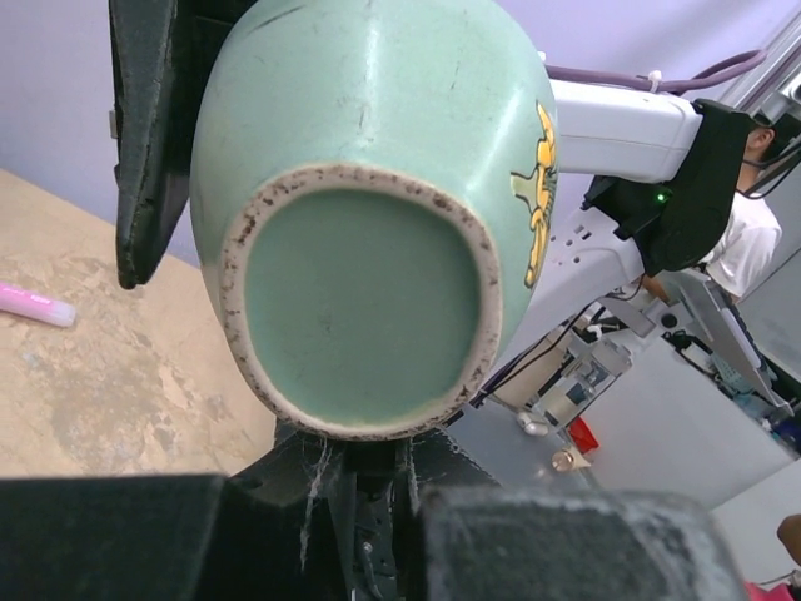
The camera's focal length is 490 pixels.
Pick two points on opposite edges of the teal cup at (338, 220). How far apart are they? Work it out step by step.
Real span ≈ 6.3 cm
Edges: (193, 220), (550, 220)
Span in the image = 550 − 193 = 357 px
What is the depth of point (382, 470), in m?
0.079
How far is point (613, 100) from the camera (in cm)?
30.1
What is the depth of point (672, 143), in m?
0.326
